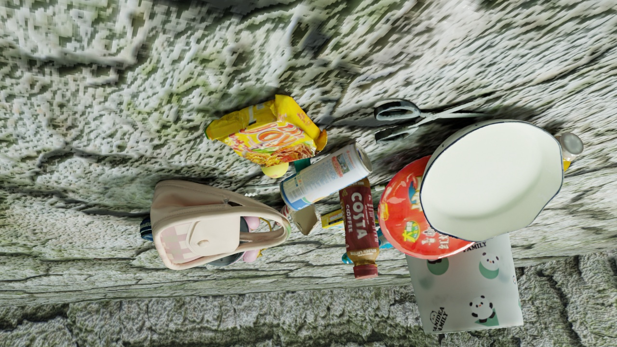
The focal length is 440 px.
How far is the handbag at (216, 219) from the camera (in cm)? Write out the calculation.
Edges: (153, 241), (288, 220)
Real span ≈ 23.9 cm
Apparent span = √((288 − 153)² + (241 − 220)²) = 137 px
Depth = focal length × real span / apparent span = 440 × 23.9 / 137 = 76.8 cm
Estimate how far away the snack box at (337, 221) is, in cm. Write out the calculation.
Edges: (320, 220), (378, 216)
Real span ≈ 13.6 cm
Apparent span = √((378 − 320)² + (220 − 216)²) = 58 px
Depth = focal length × real span / apparent span = 440 × 13.6 / 58 = 103.2 cm
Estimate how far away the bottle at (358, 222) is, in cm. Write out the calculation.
Edges: (355, 182), (366, 278)
Real span ≈ 16.9 cm
Apparent span = √((366 − 355)² + (278 − 182)²) = 97 px
Depth = focal length × real span / apparent span = 440 × 16.9 / 97 = 76.7 cm
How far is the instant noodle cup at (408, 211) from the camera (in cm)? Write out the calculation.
Edges: (402, 168), (447, 256)
Real span ≈ 16.5 cm
Apparent span = √((447 − 402)² + (256 − 168)²) = 99 px
Depth = focal length × real span / apparent span = 440 × 16.5 / 99 = 73.3 cm
